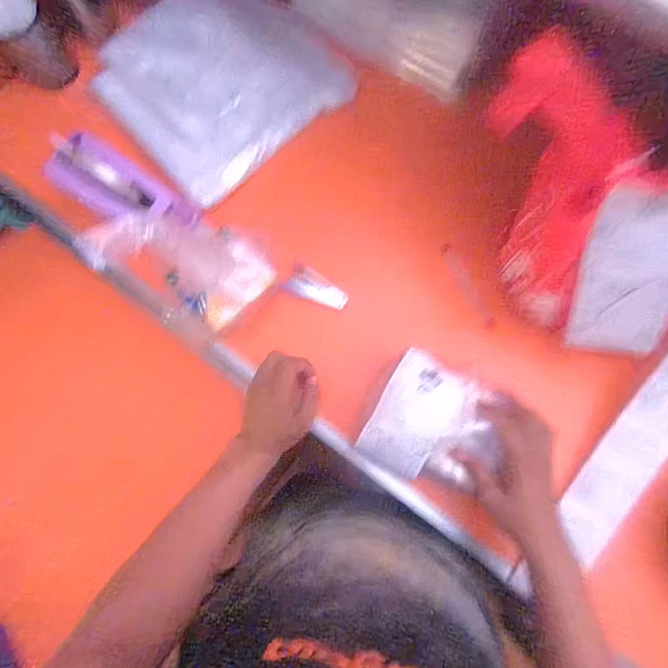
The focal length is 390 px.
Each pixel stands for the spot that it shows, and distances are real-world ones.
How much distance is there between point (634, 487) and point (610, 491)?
0.083 feet

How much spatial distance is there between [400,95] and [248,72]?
0.786 ft

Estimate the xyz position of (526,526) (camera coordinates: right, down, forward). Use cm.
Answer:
(19.4, 19.3, 40.1)

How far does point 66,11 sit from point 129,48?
0.098m

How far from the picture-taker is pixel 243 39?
609 mm

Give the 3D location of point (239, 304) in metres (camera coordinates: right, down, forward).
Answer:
(-0.116, -0.037, 0.484)

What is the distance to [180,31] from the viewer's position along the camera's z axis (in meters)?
0.603

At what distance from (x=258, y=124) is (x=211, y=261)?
0.889 ft

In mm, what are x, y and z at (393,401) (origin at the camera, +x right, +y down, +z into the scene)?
(68, 77, 453)

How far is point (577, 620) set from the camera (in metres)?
0.355

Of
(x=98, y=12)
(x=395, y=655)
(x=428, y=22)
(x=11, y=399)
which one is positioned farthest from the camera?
(x=11, y=399)

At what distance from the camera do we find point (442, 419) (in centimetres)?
43.6

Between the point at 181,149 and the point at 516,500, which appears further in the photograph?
the point at 181,149

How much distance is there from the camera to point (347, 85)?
0.595m

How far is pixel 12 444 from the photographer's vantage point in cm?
101.4

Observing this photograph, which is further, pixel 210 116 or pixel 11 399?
pixel 11 399

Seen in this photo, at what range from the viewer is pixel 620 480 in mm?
482

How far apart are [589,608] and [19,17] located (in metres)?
0.986

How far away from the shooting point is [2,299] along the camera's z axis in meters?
0.751

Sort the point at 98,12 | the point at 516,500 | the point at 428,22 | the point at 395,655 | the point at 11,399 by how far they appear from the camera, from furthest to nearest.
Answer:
the point at 11,399 > the point at 98,12 > the point at 428,22 > the point at 516,500 > the point at 395,655

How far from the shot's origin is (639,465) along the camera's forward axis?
1.561ft

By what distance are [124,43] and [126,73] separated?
0.204 feet
